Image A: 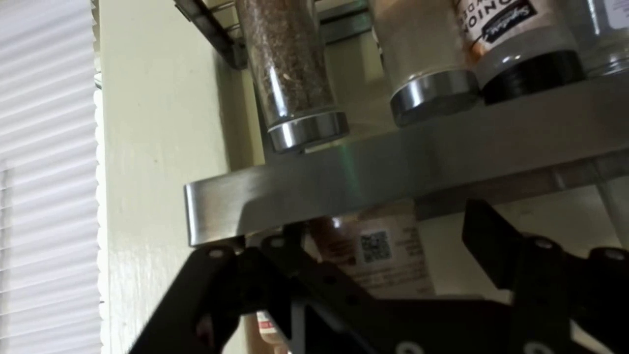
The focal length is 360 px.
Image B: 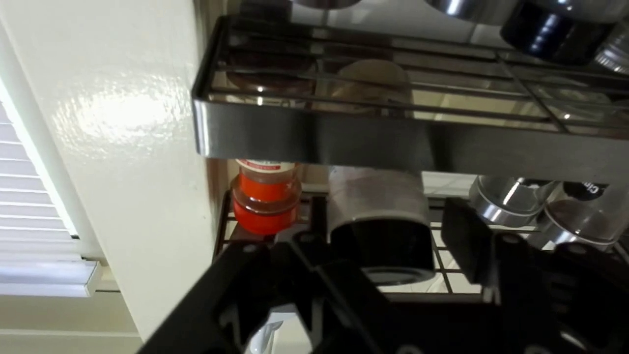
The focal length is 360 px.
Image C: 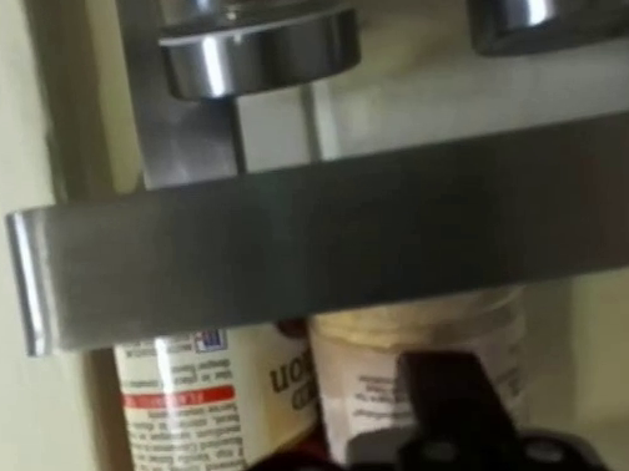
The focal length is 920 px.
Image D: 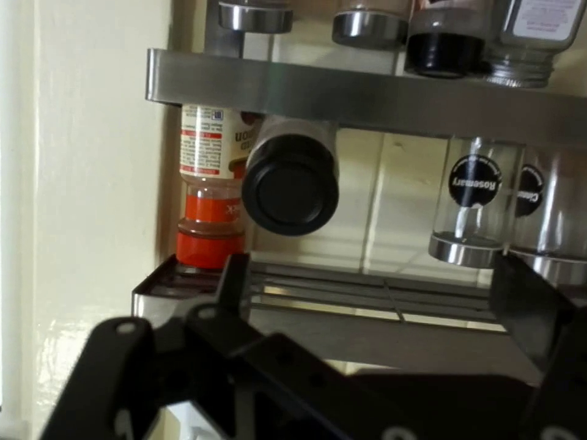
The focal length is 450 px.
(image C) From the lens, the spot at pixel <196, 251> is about 15 centimetres away.
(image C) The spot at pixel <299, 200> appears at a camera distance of 15 centimetres.
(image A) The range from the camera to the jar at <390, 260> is 13 centimetres.
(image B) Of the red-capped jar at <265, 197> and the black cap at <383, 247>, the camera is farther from the red-capped jar.
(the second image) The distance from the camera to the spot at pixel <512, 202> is 23 centimetres.
